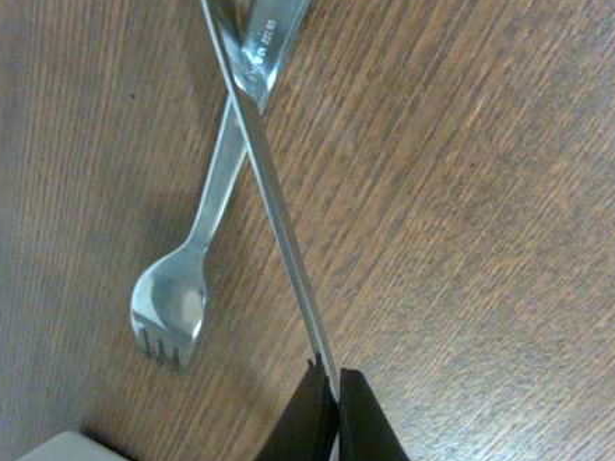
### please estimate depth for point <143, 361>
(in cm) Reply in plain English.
Along the camera's viewing axis, point <143, 361> is 19.8 cm out.

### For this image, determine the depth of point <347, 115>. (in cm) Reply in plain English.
The distance from the camera to point <347, 115> is 12.9 cm.

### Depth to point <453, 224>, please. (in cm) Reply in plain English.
Point <453, 224> appears at a camera distance of 13.0 cm.

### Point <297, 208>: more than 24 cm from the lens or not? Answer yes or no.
no

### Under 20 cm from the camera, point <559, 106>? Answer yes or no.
yes

